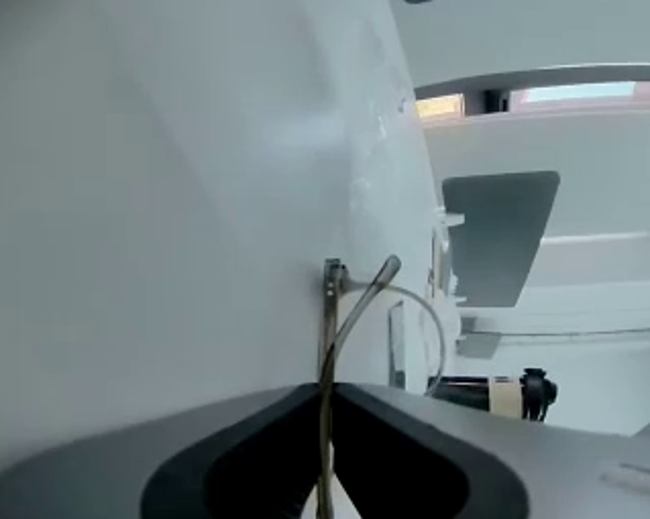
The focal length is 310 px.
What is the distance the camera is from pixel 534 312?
150.1cm

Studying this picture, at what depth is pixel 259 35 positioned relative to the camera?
0.100m

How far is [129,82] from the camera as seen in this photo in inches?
2.26

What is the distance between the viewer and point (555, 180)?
505 millimetres

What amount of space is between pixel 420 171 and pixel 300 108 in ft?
1.142

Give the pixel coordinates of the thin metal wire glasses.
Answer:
[331, 332]

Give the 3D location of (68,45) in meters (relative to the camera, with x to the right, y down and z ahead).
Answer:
(-0.052, -0.042, 0.043)

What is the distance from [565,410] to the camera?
6.003ft

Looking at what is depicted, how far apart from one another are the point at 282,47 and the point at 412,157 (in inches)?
11.88

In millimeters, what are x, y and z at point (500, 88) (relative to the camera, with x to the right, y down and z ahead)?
(429, -412, 623)

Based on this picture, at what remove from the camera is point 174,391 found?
71 millimetres

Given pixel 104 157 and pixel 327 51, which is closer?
pixel 104 157

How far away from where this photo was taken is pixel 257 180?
0.338 ft

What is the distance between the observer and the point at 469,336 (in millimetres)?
1659

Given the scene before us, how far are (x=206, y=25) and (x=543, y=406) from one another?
0.574 m

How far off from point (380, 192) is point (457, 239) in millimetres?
602

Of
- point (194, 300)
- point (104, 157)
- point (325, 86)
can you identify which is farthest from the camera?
point (325, 86)

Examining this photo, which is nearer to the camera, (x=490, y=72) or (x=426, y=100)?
(x=490, y=72)
